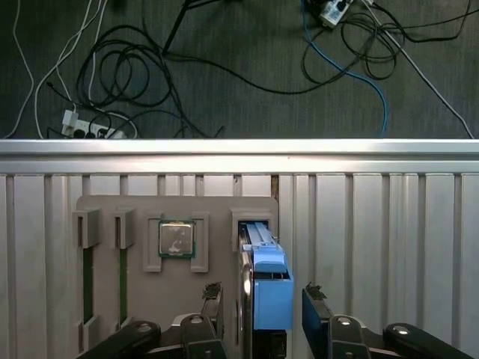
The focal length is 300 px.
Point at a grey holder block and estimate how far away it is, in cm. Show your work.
Pixel: (85, 220)
Endpoints: (86, 209), (86, 248)
Span in pixels = 248 - 209 = 39 px
Physical span: about 3.7 cm
Distance = focal length * physical span / span in pixels = 300 * 3.7 / 39 = 28.5 cm
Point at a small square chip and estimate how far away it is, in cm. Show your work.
Pixel: (177, 242)
Endpoints: (176, 221), (176, 256)
Span in pixels = 256 - 221 = 35 px
Physical span: about 3.6 cm
Distance = focal length * physical span / span in pixels = 300 * 3.6 / 35 = 30.9 cm
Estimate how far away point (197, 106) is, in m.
1.136
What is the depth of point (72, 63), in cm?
113.6
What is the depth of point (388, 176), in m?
0.315
